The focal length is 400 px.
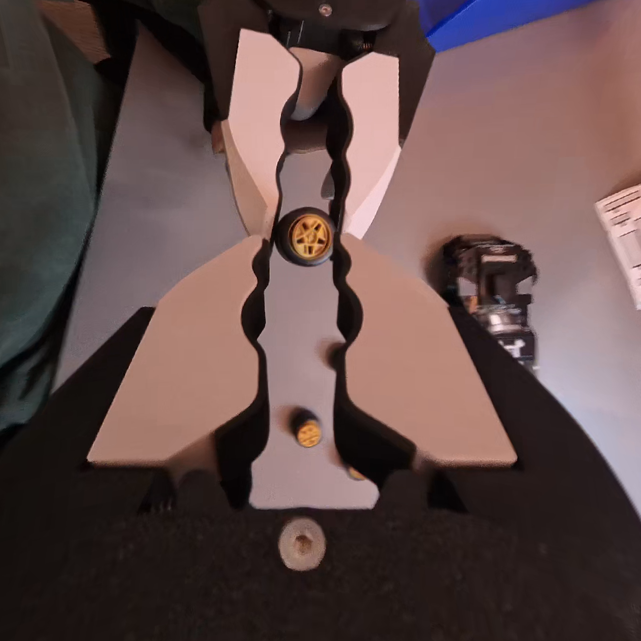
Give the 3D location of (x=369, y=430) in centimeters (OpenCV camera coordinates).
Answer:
(0.8, 1.8, 7.2)

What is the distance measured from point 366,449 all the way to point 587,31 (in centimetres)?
45.2

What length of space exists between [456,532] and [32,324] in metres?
0.288

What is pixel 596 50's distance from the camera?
0.341m

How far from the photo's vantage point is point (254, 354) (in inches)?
3.26

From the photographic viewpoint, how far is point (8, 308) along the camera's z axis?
226 mm

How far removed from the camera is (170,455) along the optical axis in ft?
0.216

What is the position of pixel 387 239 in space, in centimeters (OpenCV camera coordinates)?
(5.6, -7.0, 32.7)

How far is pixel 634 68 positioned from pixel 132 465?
0.500 meters

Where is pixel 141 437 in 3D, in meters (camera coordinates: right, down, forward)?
(-0.030, 0.019, 0.068)

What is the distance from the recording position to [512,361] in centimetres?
8.4

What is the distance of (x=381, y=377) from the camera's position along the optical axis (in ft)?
0.261

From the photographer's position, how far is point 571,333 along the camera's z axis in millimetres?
371

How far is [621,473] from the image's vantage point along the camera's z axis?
1.306 feet

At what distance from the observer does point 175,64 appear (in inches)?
10.88

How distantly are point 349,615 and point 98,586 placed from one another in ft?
0.094

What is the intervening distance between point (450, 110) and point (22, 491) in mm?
368
